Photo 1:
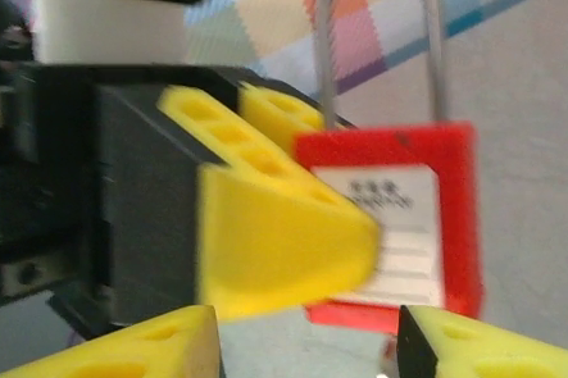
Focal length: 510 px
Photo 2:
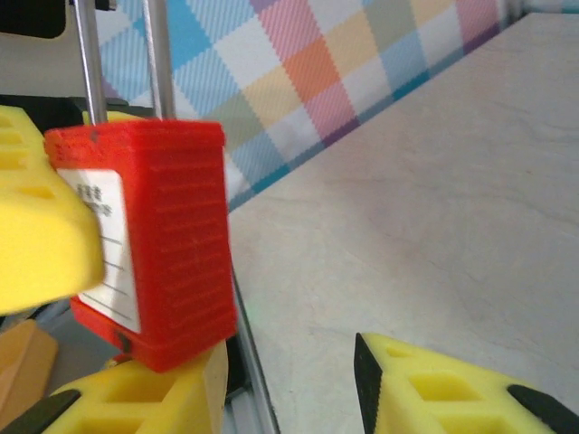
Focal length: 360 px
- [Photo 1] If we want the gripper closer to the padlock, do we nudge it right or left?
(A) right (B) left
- A
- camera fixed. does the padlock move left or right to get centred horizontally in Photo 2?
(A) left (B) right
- B
